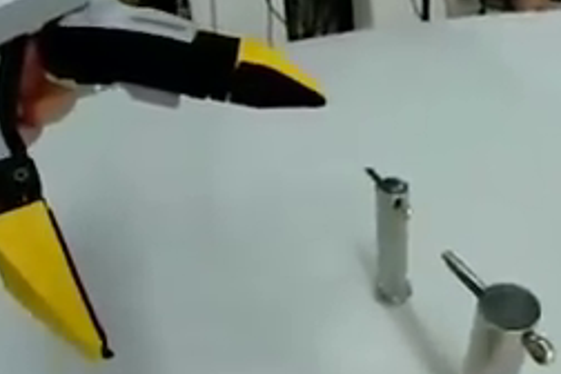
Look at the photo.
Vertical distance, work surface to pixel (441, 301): 0.0cm
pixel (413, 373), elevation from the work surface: 0.0cm
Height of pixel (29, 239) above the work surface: 10.0cm
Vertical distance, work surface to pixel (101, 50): 12.2cm
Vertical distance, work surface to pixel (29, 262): 9.6cm
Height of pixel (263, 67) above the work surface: 9.9cm
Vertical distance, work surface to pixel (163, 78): 10.2cm
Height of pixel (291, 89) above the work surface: 8.7cm
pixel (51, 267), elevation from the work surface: 9.3cm
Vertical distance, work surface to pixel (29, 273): 9.4cm
